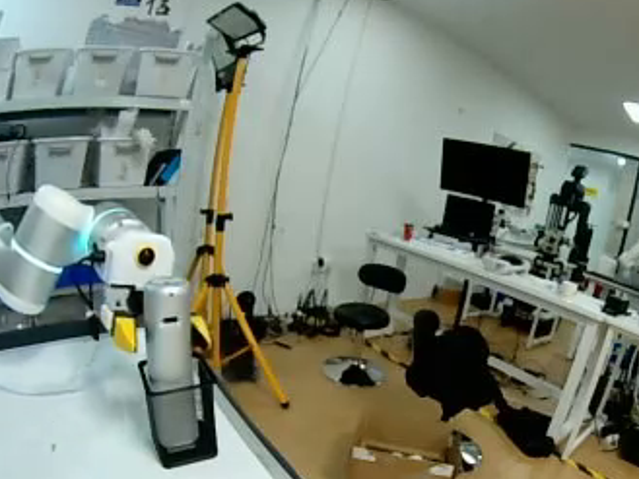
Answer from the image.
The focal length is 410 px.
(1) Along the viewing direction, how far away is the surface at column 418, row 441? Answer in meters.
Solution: 1.403 m
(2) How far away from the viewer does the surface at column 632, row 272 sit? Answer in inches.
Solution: 97.2 in
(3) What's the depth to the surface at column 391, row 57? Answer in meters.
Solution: 3.146 m
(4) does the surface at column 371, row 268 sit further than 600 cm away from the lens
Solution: no
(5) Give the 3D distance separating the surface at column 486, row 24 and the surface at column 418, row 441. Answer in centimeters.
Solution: 333.9 cm
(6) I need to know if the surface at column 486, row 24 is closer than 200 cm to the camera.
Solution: no
